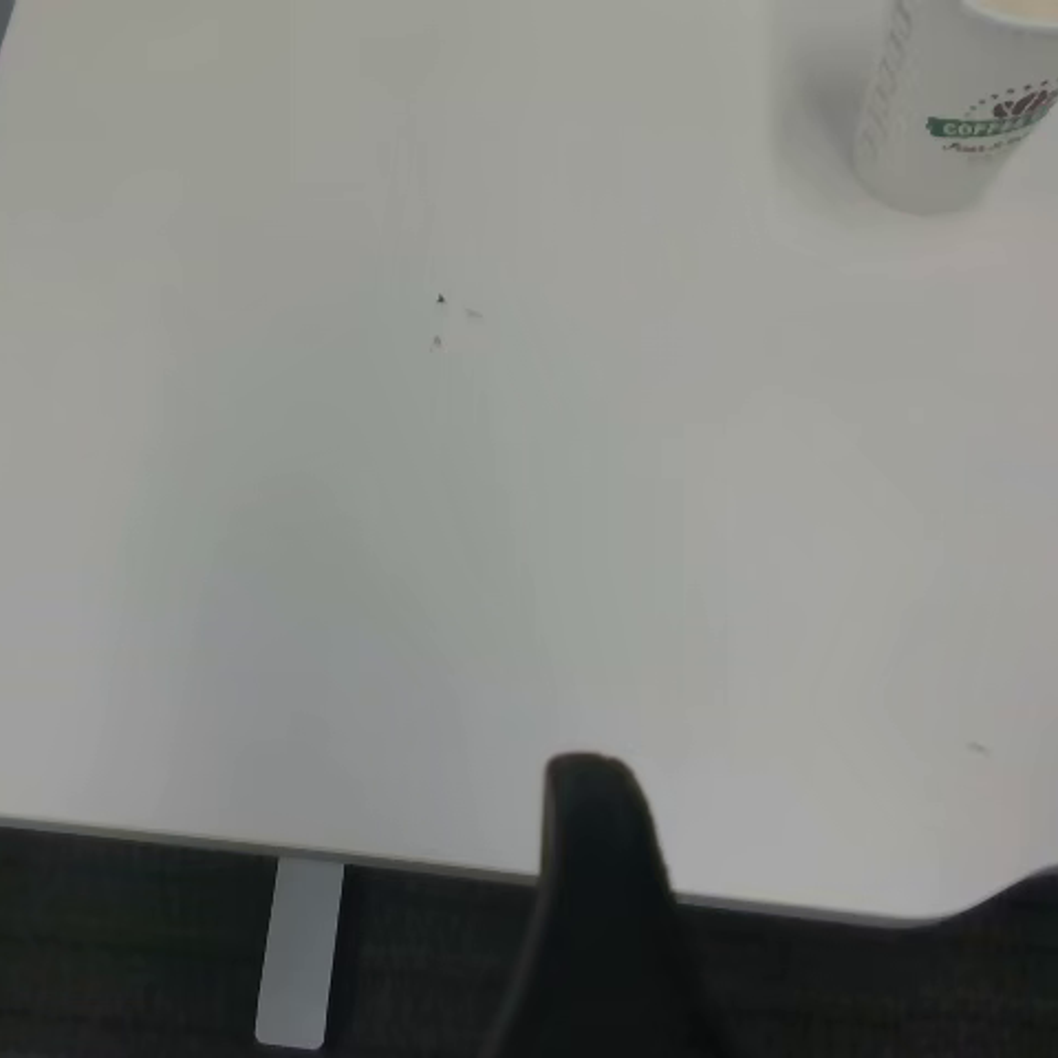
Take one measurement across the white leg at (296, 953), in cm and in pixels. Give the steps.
Actual size ≈ 6.1 cm
Opposite edges: (268, 950), (332, 957)
Size in pixels = √((332 - 268)² + (957 - 950)²) = 64 px
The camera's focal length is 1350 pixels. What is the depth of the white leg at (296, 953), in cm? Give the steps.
Distance = focal length × actual size / size in pixels = 1350 × 6.1 / 64 = 128.7 cm
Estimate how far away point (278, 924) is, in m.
1.303
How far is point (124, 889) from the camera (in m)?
1.338
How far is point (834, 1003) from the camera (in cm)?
123.7
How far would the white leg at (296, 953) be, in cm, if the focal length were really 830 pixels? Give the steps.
Distance = focal length × actual size / size in pixels = 830 × 6.1 / 64 = 79.1 cm
